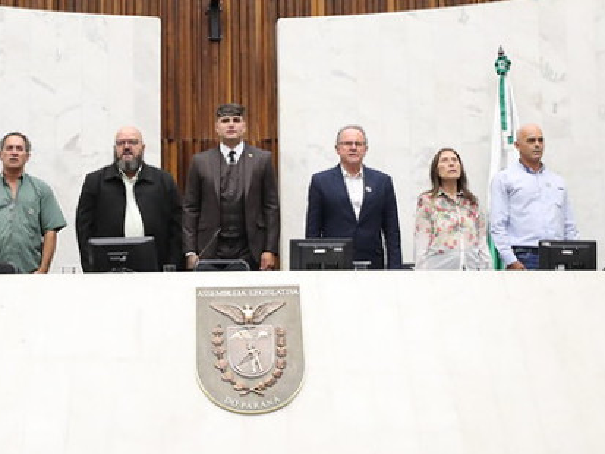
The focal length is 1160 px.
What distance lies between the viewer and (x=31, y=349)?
14.5ft

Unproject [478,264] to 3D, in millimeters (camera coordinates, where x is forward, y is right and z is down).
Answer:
(5583, 835, 175)

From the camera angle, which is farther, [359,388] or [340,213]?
[340,213]

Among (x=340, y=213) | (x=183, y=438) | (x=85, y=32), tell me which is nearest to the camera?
(x=183, y=438)

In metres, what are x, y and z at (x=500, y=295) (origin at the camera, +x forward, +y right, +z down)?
(4.79, 0.80, 0.28)

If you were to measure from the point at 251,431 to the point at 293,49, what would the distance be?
16.0ft

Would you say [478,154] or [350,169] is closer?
[350,169]

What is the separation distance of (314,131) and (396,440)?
14.9 ft

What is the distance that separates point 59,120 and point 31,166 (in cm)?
39

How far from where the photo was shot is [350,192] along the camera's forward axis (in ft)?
18.8

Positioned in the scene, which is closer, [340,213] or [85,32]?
[340,213]

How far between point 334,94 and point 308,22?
597mm

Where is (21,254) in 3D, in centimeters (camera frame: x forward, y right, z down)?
(564, -138, 13)

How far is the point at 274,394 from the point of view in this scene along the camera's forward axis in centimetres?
440

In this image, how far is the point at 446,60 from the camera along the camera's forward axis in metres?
8.55

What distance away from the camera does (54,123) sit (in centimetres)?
839

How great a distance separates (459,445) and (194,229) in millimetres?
1972

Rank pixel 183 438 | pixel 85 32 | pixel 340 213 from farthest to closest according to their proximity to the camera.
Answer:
1. pixel 85 32
2. pixel 340 213
3. pixel 183 438

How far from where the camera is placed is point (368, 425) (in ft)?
14.4

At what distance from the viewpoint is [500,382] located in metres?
4.58

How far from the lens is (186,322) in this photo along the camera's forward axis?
4533 mm

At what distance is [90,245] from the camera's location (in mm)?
4860

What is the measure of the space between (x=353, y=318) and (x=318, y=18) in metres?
4.50
